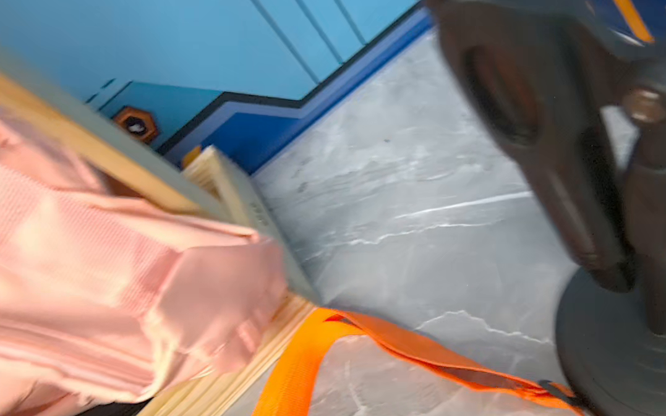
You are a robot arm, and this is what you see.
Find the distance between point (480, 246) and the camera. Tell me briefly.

Around 299 mm.

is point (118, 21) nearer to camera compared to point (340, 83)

Yes.

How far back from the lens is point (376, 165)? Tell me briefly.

Estimated at 426 mm.

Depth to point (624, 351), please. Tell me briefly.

187 mm or so.

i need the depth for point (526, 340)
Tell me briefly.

Looks like 241 mm.

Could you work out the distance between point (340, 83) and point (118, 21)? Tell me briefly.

Looks like 228 mm.

